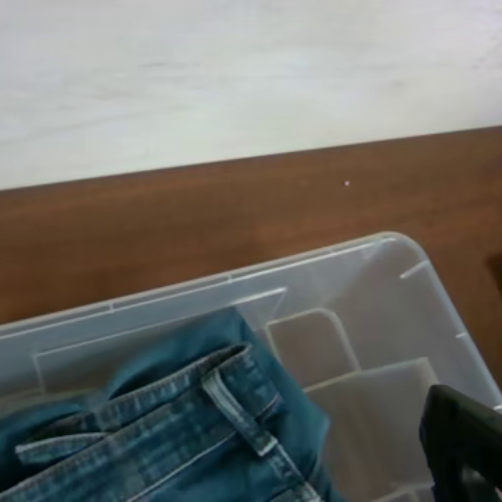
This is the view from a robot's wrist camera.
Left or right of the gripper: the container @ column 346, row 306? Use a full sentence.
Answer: From the hand's current position, the container is to the right.
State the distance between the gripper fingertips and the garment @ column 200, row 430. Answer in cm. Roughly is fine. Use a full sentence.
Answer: Right now, the garment is 20 cm from the gripper tips.
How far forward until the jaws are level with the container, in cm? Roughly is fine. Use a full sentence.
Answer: For the fingertips to be even with the container, the arm must advance 30 cm.
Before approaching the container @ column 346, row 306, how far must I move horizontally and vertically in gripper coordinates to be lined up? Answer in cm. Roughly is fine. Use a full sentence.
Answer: In the gripper's frame, pointing the fingers straight at the container @ column 346, row 306 calls for a shift of 14 cm to the right and 16 cm down.
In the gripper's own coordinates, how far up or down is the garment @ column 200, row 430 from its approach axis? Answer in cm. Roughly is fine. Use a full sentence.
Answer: The up/down move of the end effector in its own frame that lines it up with the garment @ column 200, row 430 is 15 cm down.
